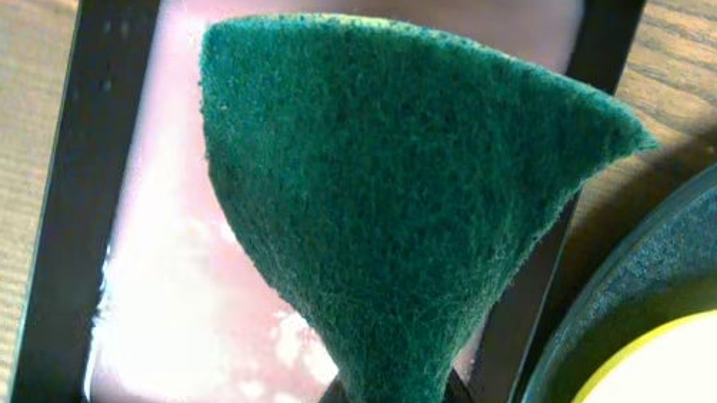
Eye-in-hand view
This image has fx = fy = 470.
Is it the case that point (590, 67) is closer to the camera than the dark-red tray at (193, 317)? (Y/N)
Y.

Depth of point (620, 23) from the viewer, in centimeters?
17.1 cm.

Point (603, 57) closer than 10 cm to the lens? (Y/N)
N.

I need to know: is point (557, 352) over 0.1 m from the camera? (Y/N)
Y.

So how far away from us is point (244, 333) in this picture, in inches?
8.6 in.

